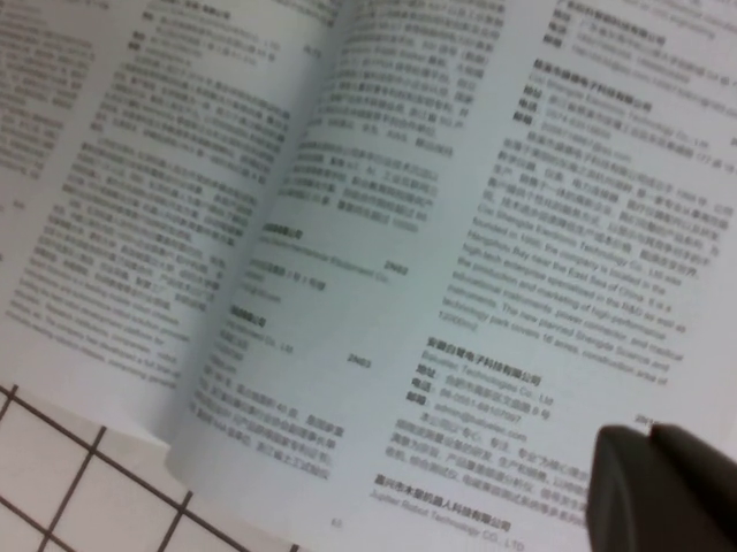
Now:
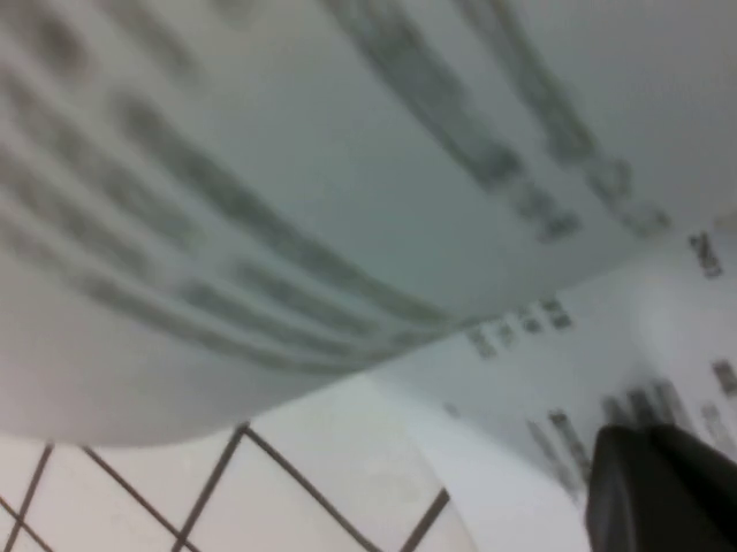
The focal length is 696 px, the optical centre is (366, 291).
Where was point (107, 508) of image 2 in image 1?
out of view
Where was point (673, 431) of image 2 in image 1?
on the gripper
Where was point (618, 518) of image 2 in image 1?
on the gripper
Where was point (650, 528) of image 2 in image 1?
on the gripper
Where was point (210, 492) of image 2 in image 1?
out of view
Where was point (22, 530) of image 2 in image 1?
out of view
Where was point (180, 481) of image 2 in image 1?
out of view
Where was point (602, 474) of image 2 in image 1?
on the gripper
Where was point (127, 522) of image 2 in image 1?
out of view
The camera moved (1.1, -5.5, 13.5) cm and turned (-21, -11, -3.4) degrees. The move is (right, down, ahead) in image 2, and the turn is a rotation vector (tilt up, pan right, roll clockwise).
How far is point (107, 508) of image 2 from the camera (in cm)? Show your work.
Same point in image 1: out of view, so can't triangulate
Depth by eye ≈ 19.7 cm
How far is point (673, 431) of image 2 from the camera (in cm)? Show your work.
Same point in image 1: it moves with the camera, so can't triangulate
Depth by eye ≈ 11.4 cm
